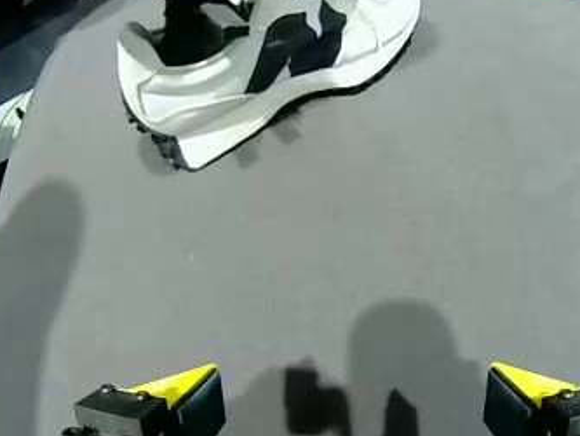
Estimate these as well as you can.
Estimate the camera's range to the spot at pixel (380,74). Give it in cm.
32.3 cm
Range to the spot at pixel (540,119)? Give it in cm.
28.6 cm
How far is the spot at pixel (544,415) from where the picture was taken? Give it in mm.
63 mm
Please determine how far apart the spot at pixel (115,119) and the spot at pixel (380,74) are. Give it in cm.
26.6 cm
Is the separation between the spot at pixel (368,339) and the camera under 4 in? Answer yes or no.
no
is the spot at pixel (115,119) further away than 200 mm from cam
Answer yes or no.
yes
